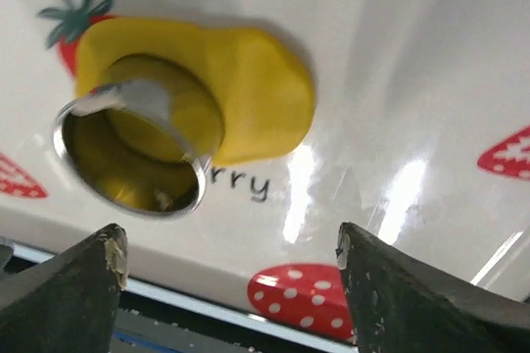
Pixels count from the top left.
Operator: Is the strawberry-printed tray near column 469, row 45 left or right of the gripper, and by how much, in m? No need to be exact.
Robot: right by 0.07 meters
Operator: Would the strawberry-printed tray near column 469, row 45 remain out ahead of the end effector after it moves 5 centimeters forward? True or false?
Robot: false
